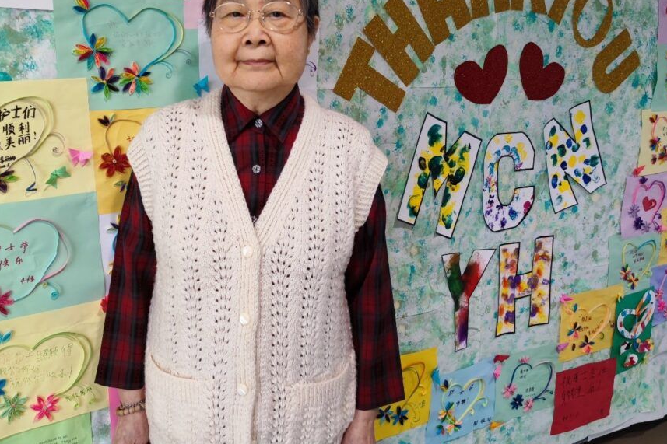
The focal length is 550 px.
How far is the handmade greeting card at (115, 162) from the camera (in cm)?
110.0
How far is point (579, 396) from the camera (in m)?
1.803
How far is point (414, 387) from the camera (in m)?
1.500
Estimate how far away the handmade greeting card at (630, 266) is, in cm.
179.7
